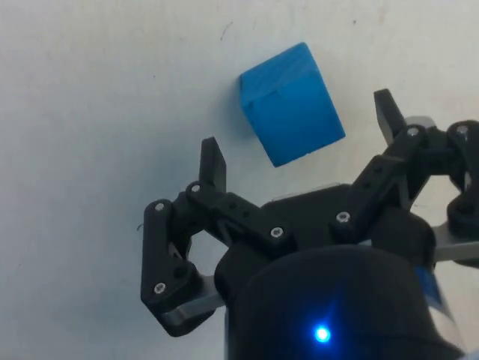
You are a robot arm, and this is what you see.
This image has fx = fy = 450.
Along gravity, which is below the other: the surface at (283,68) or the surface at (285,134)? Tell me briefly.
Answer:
It's the surface at (283,68).
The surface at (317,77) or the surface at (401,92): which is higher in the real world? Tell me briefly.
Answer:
It's the surface at (317,77).
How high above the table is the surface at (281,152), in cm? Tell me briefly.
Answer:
It's 5.4 centimeters up.
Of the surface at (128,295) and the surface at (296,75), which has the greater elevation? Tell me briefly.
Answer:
It's the surface at (296,75).
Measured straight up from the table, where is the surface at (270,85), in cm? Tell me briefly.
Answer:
It's 4.6 centimeters up.
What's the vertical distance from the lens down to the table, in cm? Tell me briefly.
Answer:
The camera is at 30.0 centimeters.
